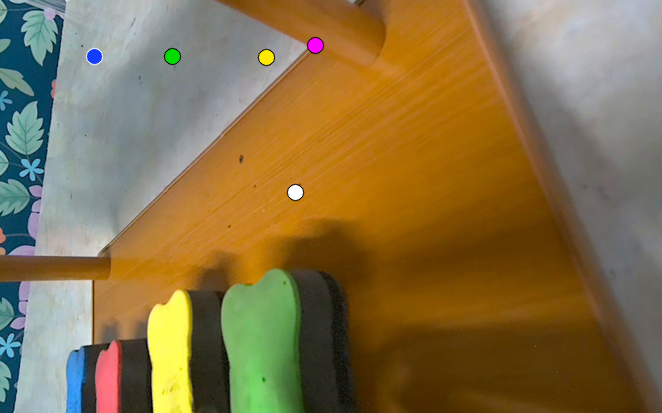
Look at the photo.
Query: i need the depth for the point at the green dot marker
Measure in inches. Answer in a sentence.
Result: Along the camera's viewing axis, the point at the green dot marker is 9.4 inches out.
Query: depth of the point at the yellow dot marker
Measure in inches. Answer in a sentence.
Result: From the lens, the point at the yellow dot marker is about 6.9 inches away.
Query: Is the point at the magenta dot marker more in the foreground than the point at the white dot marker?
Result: yes
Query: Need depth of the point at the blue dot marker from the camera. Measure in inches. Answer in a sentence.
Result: The distance between the lens and the point at the blue dot marker is 14.6 inches.
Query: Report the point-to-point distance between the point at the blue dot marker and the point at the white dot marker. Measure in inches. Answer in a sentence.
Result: From the point at the blue dot marker to the point at the white dot marker it is 13.8 inches.
